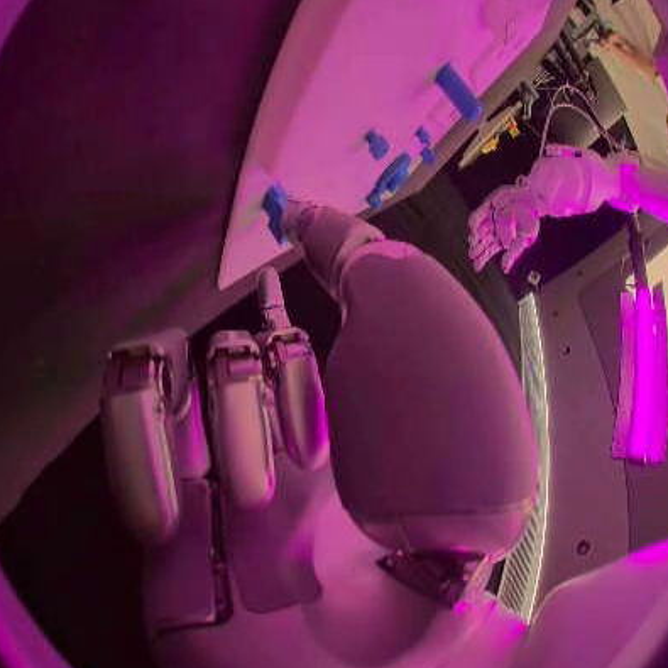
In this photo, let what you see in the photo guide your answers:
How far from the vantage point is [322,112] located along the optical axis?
0.082m

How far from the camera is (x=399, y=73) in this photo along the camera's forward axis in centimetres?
8.8

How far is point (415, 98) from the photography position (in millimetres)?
126

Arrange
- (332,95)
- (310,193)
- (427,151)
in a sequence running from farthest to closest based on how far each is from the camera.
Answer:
1. (427,151)
2. (310,193)
3. (332,95)

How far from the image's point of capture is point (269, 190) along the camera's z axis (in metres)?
0.128

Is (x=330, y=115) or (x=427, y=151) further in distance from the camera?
(x=427, y=151)

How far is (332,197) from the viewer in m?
0.207

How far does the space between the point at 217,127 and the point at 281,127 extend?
28 mm

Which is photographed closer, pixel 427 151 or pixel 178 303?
pixel 178 303

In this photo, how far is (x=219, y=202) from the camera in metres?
0.109

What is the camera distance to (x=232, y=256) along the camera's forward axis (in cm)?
15.5

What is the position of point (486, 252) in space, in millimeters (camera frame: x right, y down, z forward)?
(283, -115, 352)

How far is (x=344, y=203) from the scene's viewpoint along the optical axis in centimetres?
24.8

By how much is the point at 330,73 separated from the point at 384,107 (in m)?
0.067

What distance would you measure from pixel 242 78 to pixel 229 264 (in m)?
0.115

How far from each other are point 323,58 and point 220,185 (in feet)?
0.240

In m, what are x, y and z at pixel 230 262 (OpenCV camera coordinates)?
(-0.080, -0.043, 0.161)

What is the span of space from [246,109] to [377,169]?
0.200 m

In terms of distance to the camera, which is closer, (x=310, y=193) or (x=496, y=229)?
(x=310, y=193)

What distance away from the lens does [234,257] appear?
15.9 cm

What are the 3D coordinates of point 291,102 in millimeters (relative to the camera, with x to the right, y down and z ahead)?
(-17, -74, 71)

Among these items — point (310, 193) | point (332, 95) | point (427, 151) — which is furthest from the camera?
point (427, 151)

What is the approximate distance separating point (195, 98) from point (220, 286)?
133mm
